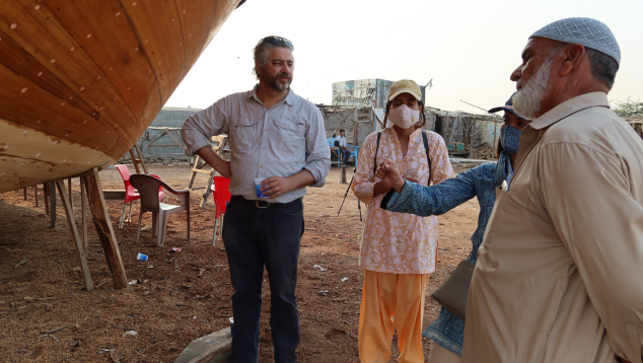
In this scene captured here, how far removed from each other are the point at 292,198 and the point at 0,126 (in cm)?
136

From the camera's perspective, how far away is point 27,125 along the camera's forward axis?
1832 mm

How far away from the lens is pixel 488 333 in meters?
1.01

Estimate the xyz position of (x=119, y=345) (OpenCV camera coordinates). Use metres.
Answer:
(-1.35, 1.09, 2.72)

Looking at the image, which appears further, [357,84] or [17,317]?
[357,84]

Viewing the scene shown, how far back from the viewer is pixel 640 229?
0.79 m

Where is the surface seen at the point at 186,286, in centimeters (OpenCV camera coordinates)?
(-127, 99, 385)

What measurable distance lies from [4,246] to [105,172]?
863 centimetres

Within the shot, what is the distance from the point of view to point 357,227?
6.91m

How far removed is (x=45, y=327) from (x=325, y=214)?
17.7ft

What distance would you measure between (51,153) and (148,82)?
0.69 meters

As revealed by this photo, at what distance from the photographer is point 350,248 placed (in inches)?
218

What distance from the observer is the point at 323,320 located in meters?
3.29

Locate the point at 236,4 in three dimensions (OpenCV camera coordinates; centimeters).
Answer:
(-72, -150, 347)

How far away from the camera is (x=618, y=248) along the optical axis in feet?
2.62

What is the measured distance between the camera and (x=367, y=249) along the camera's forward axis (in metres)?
2.42

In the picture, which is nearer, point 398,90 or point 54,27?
point 54,27

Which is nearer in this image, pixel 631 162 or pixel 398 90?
pixel 631 162

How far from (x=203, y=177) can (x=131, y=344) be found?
10.7m

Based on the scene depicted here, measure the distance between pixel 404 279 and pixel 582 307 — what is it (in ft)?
4.97

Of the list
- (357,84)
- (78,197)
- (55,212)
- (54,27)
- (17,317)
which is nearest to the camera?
(54,27)

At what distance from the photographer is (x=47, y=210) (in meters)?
6.75

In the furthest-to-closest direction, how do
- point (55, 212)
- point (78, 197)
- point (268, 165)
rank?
point (78, 197) > point (55, 212) > point (268, 165)
